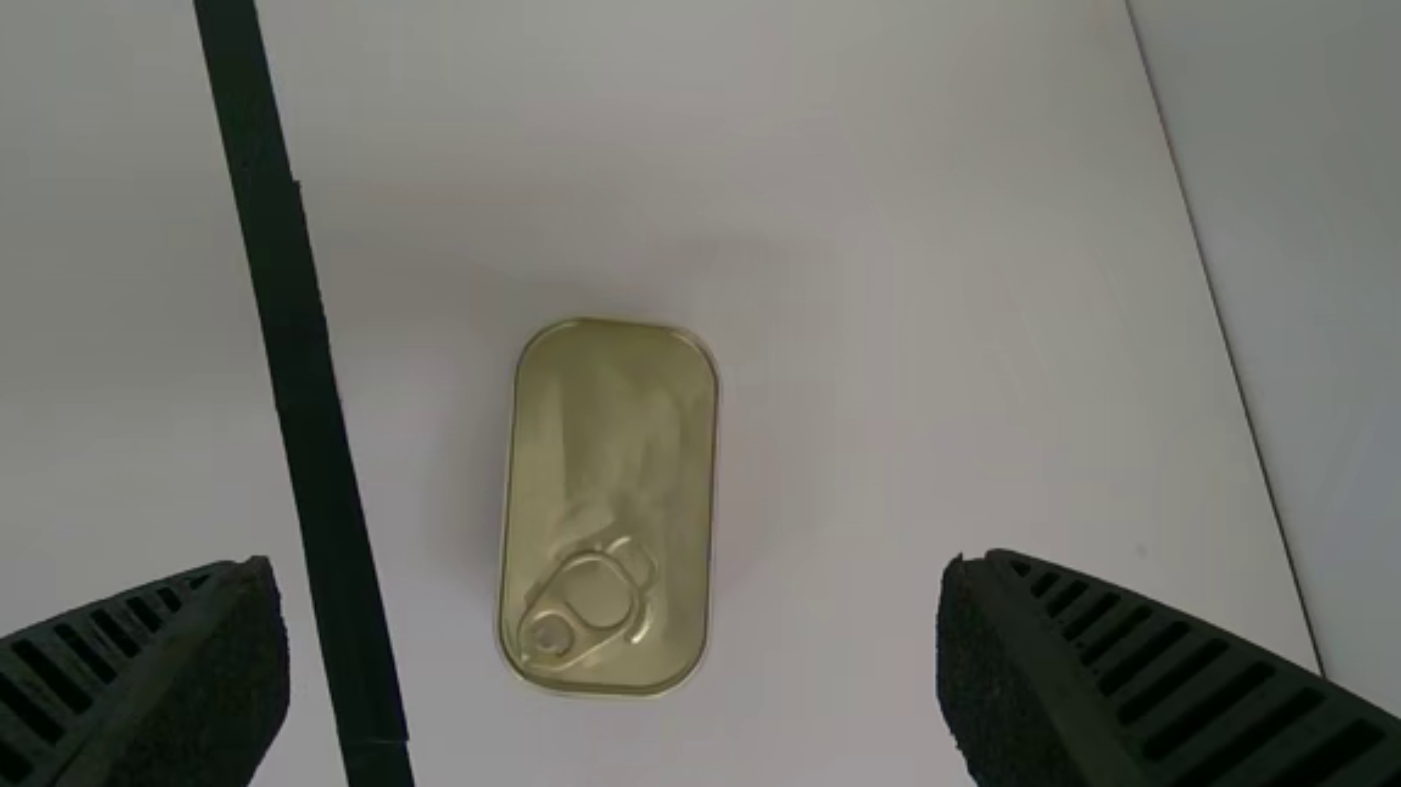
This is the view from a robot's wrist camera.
grip width for the gold-lidded tin (cm): 5.4
physical length of the gold-lidded tin (cm): 9.9
the gold-lidded tin z-depth (cm): 25.4
